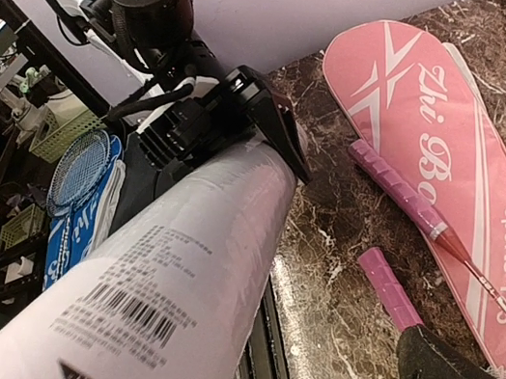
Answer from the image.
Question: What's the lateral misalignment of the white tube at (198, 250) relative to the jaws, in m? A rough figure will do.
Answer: 0.02 to the left

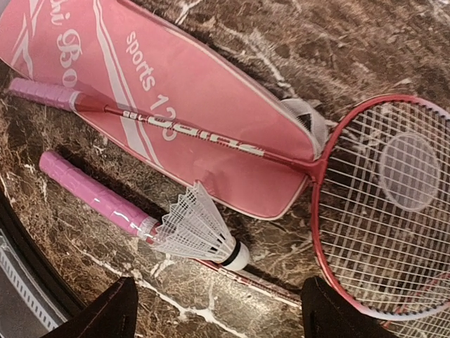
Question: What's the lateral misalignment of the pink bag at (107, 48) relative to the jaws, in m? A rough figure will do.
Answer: 0.13 to the left

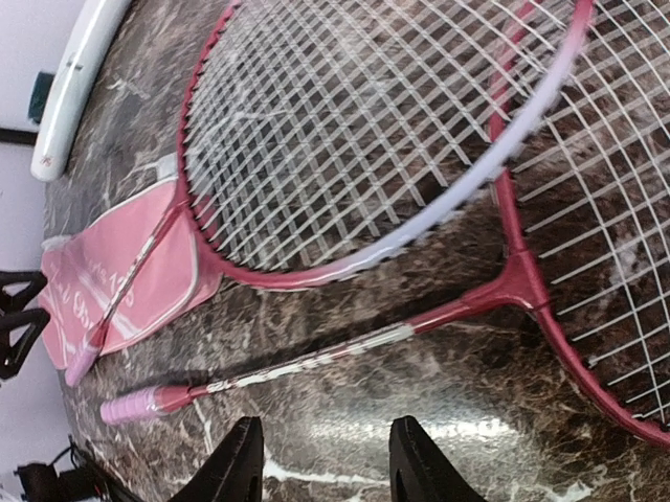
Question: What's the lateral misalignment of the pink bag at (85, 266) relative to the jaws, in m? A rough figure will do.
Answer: 0.27 to the left

